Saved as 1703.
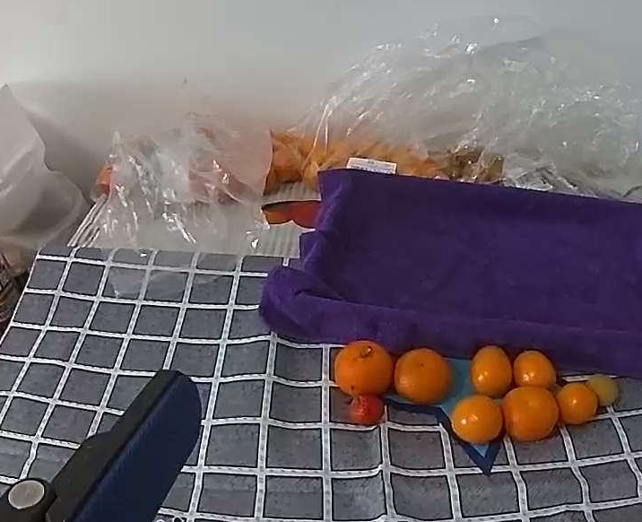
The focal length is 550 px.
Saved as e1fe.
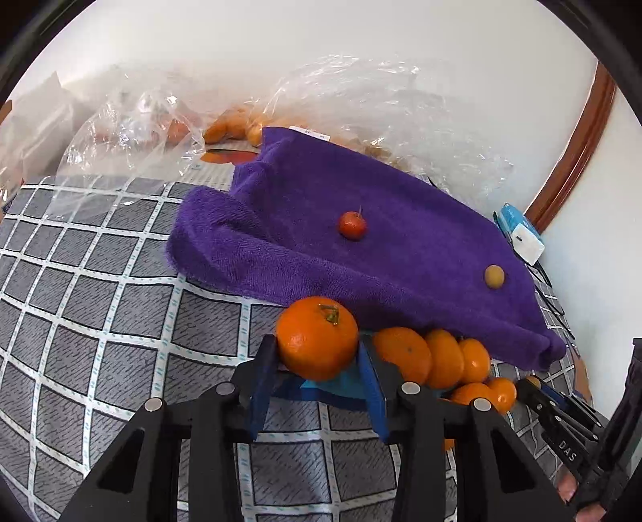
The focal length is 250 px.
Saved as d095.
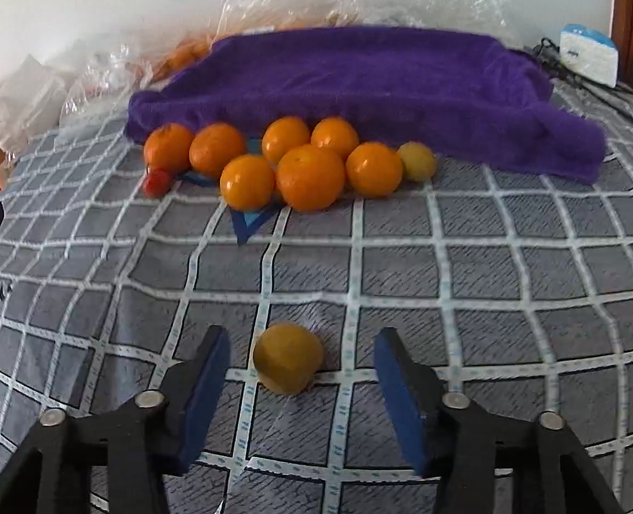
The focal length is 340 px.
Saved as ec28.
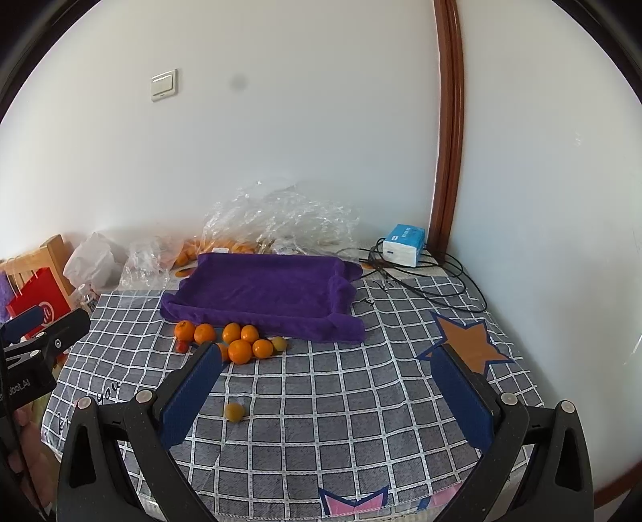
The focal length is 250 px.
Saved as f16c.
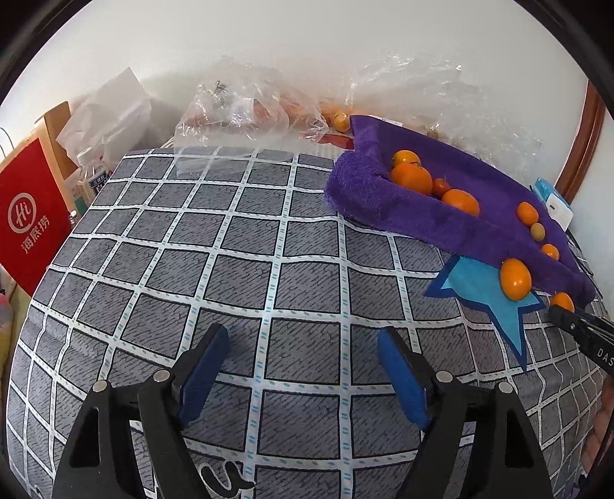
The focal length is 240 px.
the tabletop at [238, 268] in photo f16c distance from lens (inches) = 6
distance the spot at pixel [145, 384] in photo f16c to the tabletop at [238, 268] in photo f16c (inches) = 4
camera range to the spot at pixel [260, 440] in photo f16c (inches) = 3
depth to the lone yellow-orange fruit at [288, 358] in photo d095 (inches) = 5
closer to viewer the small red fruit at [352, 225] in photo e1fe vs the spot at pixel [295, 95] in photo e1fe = small red fruit at [352, 225] in photo e1fe
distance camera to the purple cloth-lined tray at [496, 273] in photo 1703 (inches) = 19
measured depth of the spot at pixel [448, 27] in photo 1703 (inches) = 23
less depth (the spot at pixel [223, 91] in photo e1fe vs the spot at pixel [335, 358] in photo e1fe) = spot at pixel [335, 358] in photo e1fe
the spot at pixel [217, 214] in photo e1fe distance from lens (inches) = 5
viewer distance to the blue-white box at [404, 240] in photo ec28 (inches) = 23
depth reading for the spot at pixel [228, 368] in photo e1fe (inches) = 5
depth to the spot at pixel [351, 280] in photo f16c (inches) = 6
